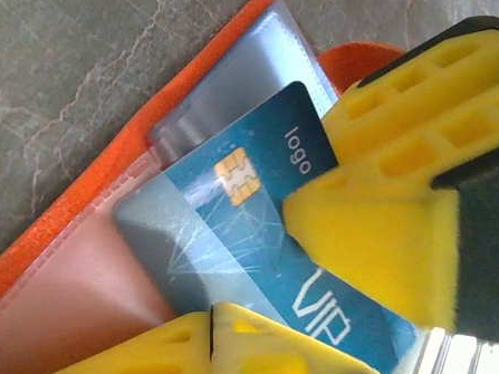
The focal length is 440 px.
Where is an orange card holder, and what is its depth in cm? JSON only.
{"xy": [70, 266], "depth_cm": 8.1}
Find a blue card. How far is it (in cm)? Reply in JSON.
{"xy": [202, 227], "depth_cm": 9.3}
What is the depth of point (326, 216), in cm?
9.3
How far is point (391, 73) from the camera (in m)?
0.121
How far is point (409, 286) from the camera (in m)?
0.086
